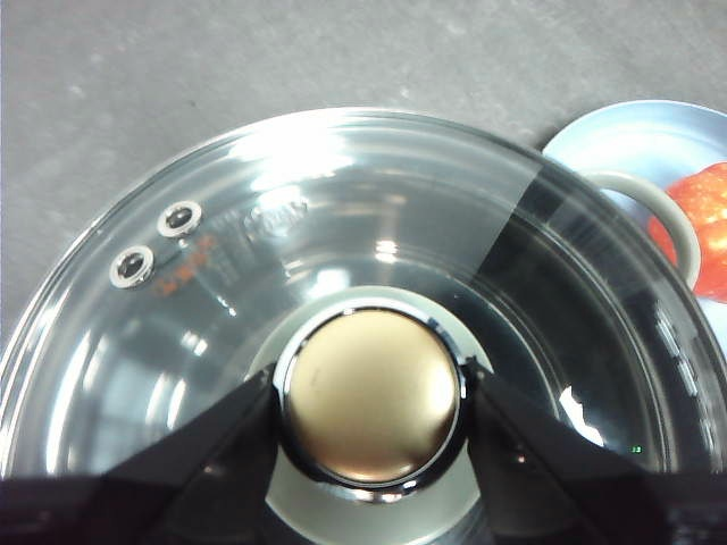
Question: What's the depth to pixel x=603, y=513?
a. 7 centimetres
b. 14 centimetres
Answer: a

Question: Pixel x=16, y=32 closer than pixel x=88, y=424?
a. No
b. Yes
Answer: a

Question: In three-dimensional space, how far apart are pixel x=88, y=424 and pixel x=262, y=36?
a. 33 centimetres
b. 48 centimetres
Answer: a

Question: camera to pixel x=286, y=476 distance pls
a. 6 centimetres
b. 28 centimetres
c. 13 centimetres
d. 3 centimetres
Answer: c

